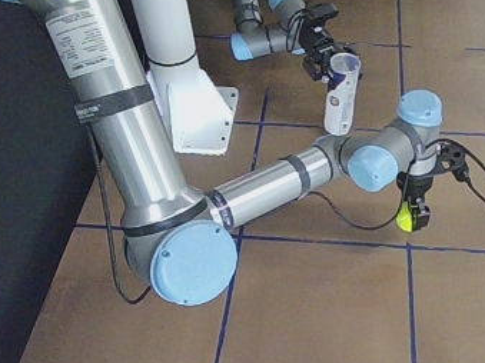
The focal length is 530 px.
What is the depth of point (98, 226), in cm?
127.0
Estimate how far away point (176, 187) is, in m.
0.671
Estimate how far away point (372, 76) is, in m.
1.617
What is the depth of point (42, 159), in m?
1.260
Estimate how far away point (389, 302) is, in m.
1.156
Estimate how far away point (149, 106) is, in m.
0.634
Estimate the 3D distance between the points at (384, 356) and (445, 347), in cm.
13.0
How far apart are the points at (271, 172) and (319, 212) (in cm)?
40.4
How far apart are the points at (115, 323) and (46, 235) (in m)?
0.373
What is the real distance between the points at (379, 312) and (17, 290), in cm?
83.3
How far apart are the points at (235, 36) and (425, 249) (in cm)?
79.2
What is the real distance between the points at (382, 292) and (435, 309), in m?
0.119
